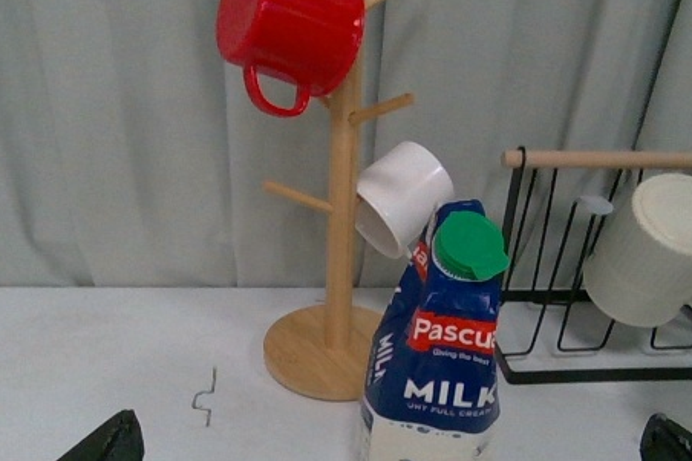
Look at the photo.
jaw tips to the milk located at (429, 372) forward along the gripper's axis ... 15.0 cm
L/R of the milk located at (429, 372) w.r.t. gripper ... right
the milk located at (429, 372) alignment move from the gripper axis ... right by 4.0 cm and down by 10.6 cm
